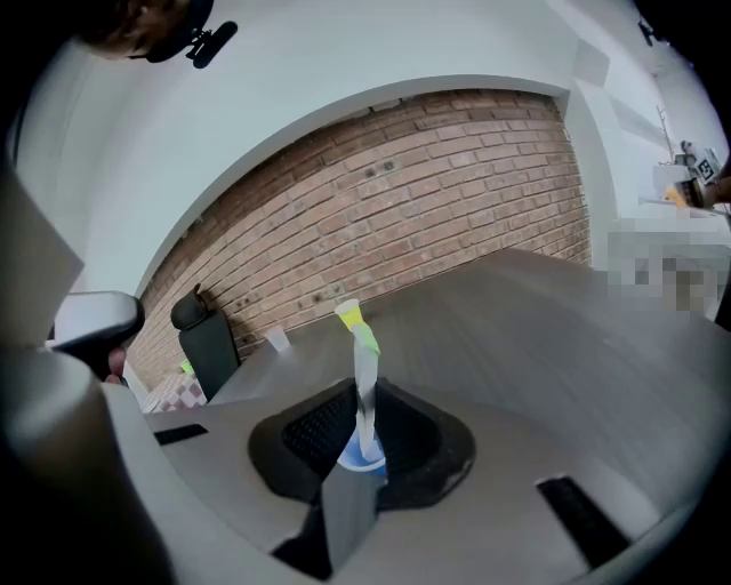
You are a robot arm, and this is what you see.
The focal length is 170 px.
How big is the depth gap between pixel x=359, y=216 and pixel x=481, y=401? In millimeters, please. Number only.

391

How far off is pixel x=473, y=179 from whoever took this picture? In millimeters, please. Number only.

496

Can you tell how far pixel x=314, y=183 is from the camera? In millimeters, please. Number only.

533

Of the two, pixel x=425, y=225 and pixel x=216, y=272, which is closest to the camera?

pixel x=425, y=225

